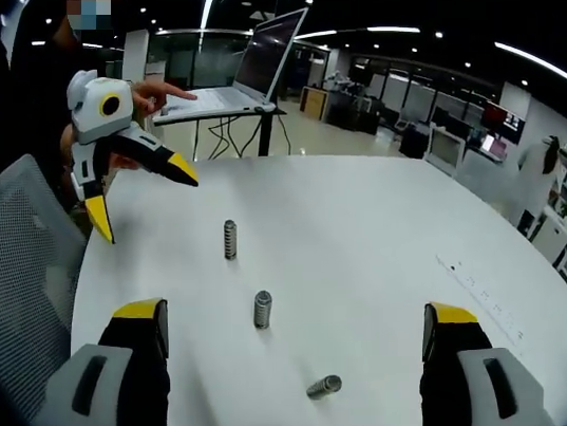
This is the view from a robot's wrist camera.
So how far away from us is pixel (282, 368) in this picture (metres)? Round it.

0.18 m

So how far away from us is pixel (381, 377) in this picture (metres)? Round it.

0.17 m

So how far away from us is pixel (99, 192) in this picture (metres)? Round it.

0.17 m

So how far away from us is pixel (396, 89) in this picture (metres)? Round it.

4.88 m

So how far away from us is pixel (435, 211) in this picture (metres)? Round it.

0.49 m

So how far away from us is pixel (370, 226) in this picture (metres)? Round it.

0.39 m

